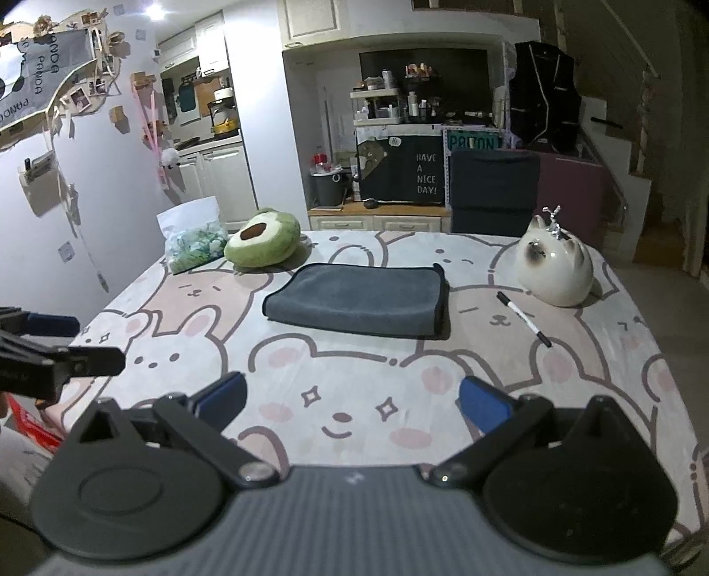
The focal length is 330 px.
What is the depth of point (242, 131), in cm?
212.5
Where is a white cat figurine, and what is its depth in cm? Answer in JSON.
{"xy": [555, 269], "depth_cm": 47.6}
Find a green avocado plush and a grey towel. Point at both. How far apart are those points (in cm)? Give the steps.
Green avocado plush: pixel (269, 236), depth ≈ 66.3 cm
Grey towel: pixel (328, 297), depth ≈ 57.4 cm
Difference in the image plane ≈ 18.3 cm
Depth difference = 66.3 - 57.4 = 8.9 cm
Straight-line distance = √(difference in the image plane² + depth difference²) = √(18.3² + 8.9²) = 20.3 cm
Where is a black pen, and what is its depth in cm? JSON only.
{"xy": [503, 298], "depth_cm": 53.0}
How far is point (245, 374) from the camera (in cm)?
46.3
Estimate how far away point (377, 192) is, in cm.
228.8
